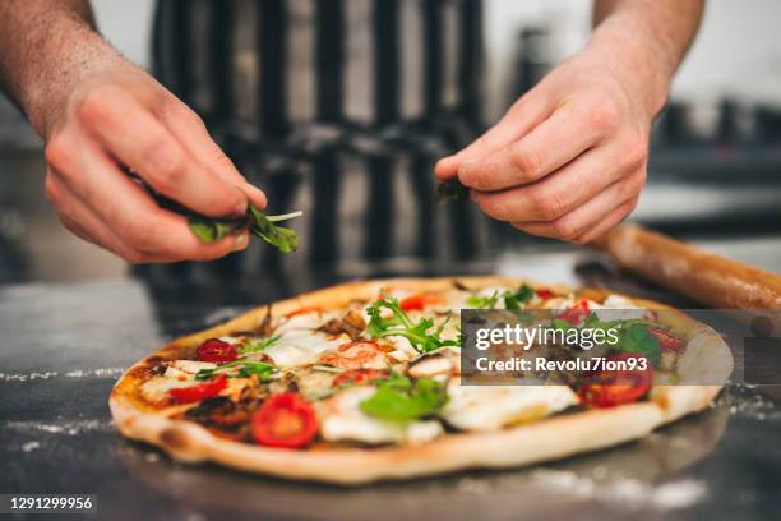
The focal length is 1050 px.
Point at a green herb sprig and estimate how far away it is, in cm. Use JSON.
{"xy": [249, 222], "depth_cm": 55.9}
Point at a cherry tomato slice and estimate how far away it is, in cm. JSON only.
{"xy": [618, 385], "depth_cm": 52.9}
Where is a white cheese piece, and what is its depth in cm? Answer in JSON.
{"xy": [502, 404], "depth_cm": 50.9}
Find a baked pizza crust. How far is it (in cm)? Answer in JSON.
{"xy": [420, 455], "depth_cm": 47.1}
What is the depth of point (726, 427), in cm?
51.6
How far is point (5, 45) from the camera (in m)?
0.656
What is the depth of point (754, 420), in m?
0.523
